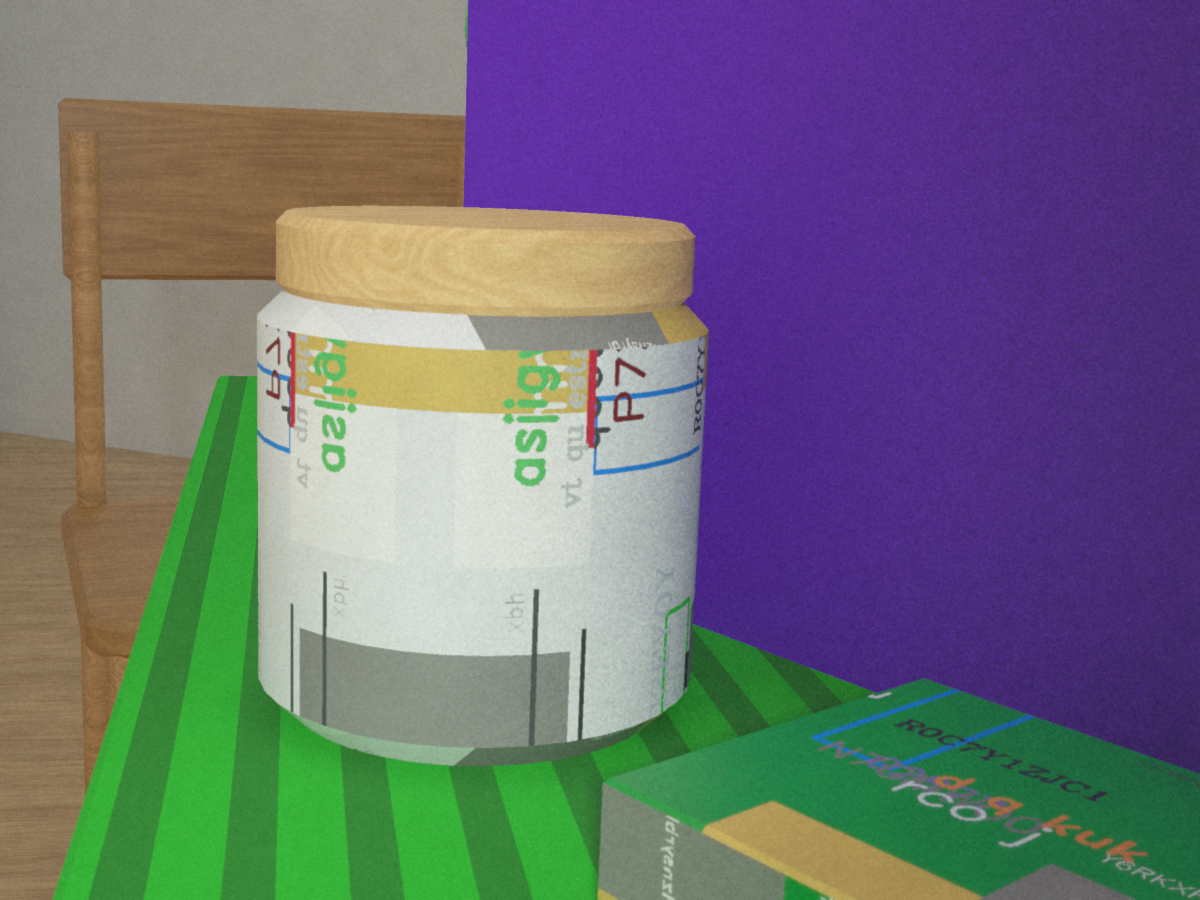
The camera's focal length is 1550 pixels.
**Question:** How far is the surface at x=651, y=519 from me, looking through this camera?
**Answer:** 283 millimeters

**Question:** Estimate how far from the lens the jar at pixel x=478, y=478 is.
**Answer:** 266 millimeters

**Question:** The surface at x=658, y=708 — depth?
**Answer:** 294 millimeters

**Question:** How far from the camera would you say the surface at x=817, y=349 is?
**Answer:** 333 millimeters

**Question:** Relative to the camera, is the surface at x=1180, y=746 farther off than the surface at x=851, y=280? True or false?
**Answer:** false

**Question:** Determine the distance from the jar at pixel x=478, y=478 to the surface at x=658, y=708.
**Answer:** 62 millimeters

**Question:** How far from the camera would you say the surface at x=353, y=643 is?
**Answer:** 276 millimeters

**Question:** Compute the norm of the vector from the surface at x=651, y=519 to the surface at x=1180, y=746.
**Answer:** 103 millimeters

